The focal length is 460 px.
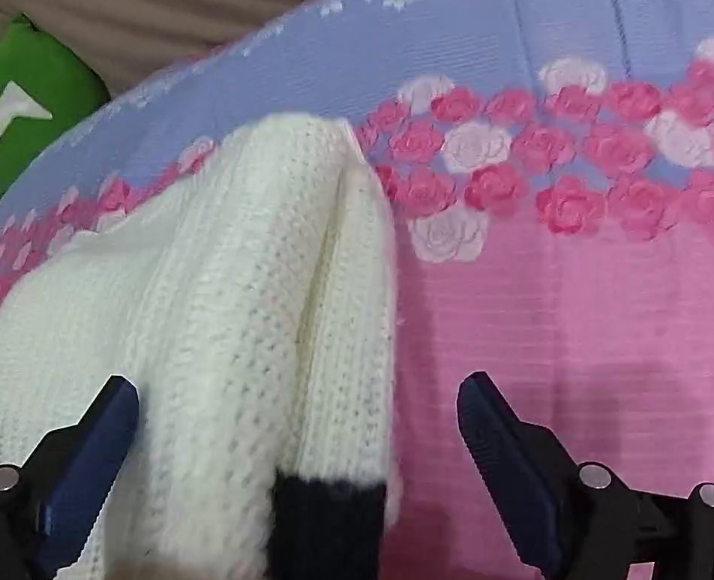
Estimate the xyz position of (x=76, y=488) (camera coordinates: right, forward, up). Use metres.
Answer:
(-0.053, 0.072, -0.040)

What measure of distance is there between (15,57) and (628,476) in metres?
0.853

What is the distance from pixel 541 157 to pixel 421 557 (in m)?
0.178

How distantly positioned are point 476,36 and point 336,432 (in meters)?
0.265

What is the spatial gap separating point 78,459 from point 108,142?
1.491 feet

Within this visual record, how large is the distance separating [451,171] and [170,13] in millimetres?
500

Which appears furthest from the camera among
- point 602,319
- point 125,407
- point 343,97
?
point 343,97

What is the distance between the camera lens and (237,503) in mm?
99

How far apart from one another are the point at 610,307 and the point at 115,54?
694mm

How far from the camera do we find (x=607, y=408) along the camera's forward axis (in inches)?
5.43

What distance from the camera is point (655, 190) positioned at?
166 mm

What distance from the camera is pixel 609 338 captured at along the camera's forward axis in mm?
149

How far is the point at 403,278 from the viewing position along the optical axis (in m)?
0.203

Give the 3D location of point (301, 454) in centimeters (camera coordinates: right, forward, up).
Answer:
(-1.4, 11.4, -4.3)

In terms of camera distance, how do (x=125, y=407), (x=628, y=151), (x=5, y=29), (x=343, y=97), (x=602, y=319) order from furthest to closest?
(x=5, y=29), (x=343, y=97), (x=628, y=151), (x=602, y=319), (x=125, y=407)

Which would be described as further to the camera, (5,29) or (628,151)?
(5,29)

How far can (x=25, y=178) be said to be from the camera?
55.0cm

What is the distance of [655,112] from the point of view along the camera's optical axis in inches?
7.20

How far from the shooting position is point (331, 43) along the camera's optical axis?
0.325 meters

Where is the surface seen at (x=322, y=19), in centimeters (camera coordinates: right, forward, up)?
(-2.3, 34.0, 22.5)

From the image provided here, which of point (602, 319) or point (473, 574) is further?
point (602, 319)

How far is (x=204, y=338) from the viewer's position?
0.375 feet

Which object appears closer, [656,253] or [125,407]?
[125,407]
